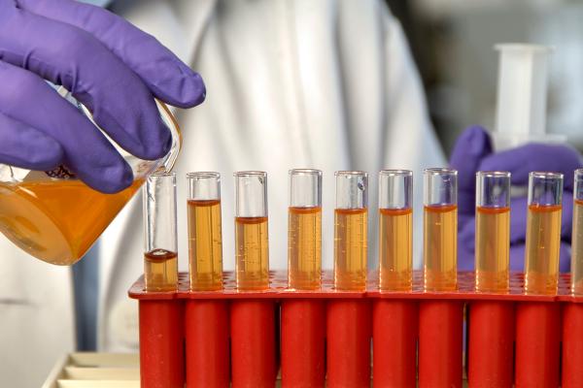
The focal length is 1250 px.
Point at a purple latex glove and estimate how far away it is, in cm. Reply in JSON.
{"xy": [520, 169], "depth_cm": 65.7}
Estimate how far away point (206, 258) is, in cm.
54.6
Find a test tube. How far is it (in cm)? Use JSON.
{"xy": [543, 233], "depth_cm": 54.2}
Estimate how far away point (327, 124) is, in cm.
72.5
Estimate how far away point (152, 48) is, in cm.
53.0
